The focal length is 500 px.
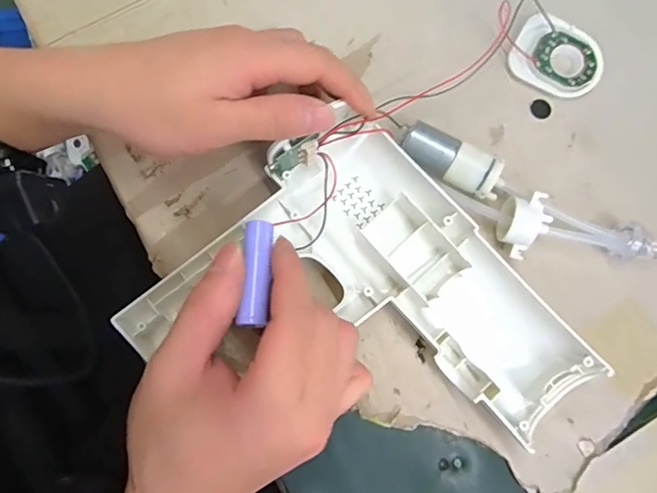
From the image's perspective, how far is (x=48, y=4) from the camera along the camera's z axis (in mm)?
329

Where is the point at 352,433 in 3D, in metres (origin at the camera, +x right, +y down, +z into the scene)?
(0.013, 0.106, 0.290)

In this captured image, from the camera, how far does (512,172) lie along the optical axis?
32.4 centimetres

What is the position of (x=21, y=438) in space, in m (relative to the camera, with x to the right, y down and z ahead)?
(-0.206, 0.129, 0.332)

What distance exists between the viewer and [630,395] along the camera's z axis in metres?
0.306

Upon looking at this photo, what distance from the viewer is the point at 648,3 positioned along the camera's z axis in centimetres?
35.0

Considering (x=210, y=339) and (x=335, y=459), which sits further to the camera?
(x=335, y=459)

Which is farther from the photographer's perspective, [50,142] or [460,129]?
[460,129]

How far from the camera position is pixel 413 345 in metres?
0.300

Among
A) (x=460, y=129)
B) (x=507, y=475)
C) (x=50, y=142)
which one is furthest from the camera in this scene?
(x=460, y=129)

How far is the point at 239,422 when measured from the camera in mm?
197

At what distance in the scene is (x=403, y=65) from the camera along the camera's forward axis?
0.329m

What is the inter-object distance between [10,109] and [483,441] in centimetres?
30.7

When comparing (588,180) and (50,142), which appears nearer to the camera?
(50,142)

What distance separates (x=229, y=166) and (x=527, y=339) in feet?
0.671

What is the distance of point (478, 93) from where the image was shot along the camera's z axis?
1.073 feet

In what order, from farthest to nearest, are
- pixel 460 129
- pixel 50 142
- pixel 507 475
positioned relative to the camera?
pixel 460 129 → pixel 507 475 → pixel 50 142

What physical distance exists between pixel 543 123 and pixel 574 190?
0.157 feet

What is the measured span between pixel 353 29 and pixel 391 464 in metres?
0.270

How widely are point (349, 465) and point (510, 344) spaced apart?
4.55 inches

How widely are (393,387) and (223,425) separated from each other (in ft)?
0.410

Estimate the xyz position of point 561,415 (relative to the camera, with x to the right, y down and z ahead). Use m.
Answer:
(0.135, 0.097, 0.300)

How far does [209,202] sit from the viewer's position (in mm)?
305
